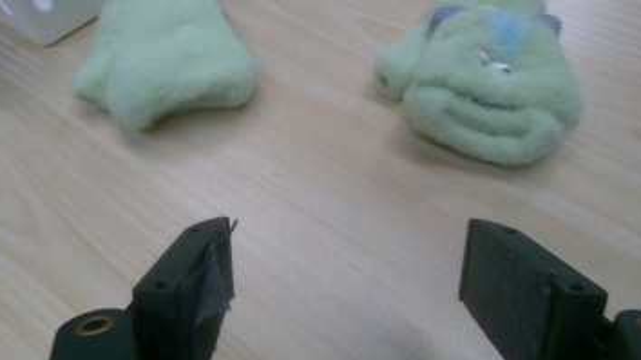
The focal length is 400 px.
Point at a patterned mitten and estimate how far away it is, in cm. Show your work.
Position in the image: (487, 80)
Opposite edges: (377, 83), (576, 83)
Apparent span = 576 - 377 = 199 px
Actual span ≈ 8.2 cm
Distance from the camera = focal length · actual span / apparent span = 400 · 8.2 / 199 = 16.5 cm
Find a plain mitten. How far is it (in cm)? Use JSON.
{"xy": [165, 60], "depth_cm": 17.9}
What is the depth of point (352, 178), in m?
0.165
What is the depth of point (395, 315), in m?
0.134
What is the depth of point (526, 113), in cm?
15.2
